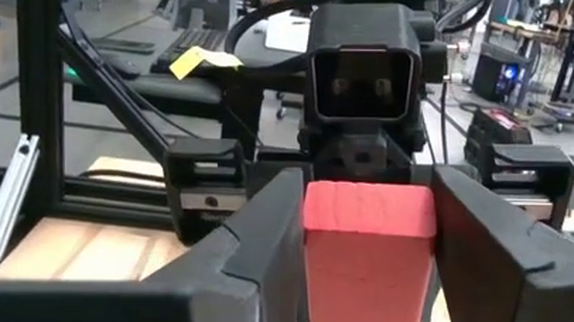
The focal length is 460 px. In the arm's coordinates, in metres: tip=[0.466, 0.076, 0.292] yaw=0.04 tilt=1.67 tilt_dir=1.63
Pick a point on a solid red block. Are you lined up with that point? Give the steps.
Solid red block: pixel (369, 222)
Where the gripper would land if lowered straight down: (344, 277)
Error right in the image ≈ 0.002 m
Error up in the image ≈ -0.010 m (measured in the arm's xy plane; from this camera angle, the point appears above the landing spot)
Image right, in the arm's axes = (cos(yaw), sin(yaw)) = (cos(0.04), sin(0.04)) = (0.999, 0.040)
Image up, in the arm's axes = (-sin(yaw), cos(yaw)) = (-0.040, 0.999)
Move = error right · image right + error up · image up = 0.002 · (0.999, 0.040) + (-0.010) · (-0.040, 0.999) = (0.002, -0.010) m
New position = tip + move = (0.466, 0.076) + (0.002, -0.010) = (0.468, 0.066) m
Distance to move = √(0.002² + (-0.010)²) = 0.010 m
Lined up (within 0.02 m)? 0.010 < 0.02, so yes
